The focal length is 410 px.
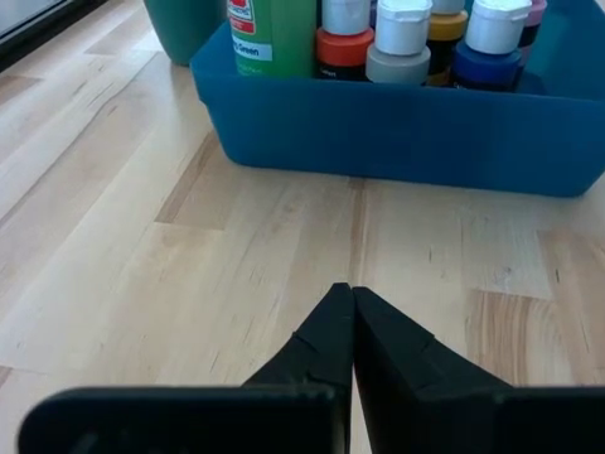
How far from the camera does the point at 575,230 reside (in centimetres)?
22.8

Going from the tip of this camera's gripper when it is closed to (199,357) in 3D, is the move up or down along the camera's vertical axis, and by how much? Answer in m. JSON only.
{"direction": "down", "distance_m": 0.039}

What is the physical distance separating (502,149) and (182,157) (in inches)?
8.09

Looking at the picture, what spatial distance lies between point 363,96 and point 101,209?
6.72 inches

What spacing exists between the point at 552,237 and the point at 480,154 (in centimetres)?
6.1

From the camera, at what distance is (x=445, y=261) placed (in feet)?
0.707

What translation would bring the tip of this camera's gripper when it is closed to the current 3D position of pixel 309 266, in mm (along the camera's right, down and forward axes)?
(-9, 1, 108)

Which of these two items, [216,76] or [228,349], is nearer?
[228,349]

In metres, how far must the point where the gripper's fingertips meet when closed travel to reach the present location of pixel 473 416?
0.069

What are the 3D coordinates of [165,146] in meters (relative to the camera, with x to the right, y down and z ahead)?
(-0.098, -0.058, 0.297)

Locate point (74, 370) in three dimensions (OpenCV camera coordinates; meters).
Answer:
(-0.102, 0.064, 0.183)

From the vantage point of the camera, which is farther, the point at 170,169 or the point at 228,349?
the point at 170,169

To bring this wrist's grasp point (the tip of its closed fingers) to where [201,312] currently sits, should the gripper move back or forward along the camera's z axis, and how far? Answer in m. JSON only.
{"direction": "forward", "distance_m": 0.092}

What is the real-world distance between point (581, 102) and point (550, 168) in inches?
1.73

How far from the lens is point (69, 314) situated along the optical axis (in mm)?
204

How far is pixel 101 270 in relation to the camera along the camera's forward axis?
0.221 m

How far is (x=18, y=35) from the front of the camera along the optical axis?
41.2 cm

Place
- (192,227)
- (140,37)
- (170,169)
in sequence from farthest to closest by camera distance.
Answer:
(140,37) > (170,169) > (192,227)

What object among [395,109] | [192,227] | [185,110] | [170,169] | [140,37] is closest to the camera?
[395,109]

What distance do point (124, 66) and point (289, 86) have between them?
0.246m

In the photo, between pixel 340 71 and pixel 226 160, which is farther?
pixel 226 160

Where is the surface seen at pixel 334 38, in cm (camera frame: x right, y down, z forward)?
(1.8, -10.5, 22.7)

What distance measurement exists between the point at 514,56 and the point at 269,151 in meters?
0.147

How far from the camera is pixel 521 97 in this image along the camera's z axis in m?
0.196

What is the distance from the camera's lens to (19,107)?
0.342 meters

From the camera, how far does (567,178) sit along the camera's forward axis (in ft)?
0.757

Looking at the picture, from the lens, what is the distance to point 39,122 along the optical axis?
0.326 m
